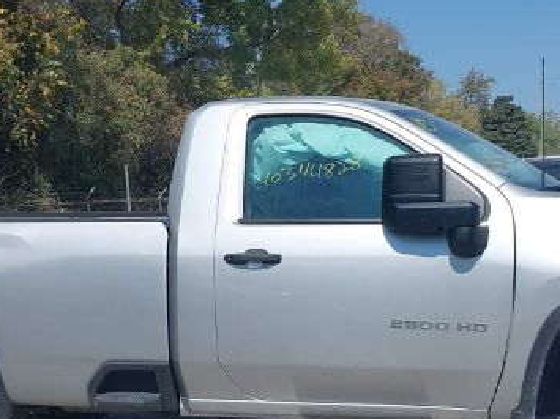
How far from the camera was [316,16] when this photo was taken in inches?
1114

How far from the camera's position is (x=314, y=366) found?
5.18 metres

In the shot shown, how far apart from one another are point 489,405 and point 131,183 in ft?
60.0

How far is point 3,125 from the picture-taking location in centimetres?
1785

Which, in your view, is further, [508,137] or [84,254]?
[508,137]

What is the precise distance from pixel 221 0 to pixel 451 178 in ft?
74.0

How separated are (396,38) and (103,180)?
34.3 metres

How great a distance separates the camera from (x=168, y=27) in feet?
81.1

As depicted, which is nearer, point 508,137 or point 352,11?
point 352,11

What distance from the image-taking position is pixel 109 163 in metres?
21.6

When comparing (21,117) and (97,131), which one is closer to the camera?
(21,117)

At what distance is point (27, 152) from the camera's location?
19321 millimetres

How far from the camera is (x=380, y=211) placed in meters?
5.18

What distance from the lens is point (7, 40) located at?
1636 centimetres

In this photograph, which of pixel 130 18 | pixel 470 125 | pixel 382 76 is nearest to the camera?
pixel 130 18

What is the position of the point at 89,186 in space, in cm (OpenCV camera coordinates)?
(-364, -42, 2065)

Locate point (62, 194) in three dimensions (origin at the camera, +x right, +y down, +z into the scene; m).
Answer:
(-3.95, -0.26, 19.67)

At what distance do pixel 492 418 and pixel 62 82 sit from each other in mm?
13246

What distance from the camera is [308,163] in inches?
214

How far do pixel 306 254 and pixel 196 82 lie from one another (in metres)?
21.1

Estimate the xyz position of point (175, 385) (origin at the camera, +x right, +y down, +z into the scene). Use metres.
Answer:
(-0.53, 0.90, 5.43)

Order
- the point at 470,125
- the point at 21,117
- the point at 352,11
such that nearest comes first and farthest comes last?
the point at 21,117 < the point at 352,11 < the point at 470,125

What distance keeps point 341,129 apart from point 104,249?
4.34 ft
